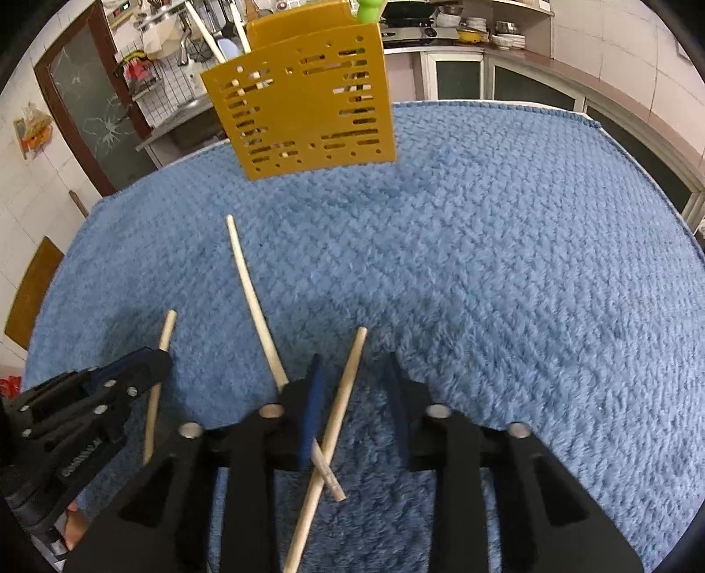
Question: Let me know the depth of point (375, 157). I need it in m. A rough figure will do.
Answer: approx. 0.22 metres

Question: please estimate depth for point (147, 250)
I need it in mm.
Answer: approx. 228 millimetres

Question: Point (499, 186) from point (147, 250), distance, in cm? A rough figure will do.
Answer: approx. 35 centimetres

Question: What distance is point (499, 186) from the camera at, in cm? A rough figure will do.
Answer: approx. 19 centimetres

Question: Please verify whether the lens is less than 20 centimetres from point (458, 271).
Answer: yes

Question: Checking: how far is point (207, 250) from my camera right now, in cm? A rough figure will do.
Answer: approx. 20 centimetres

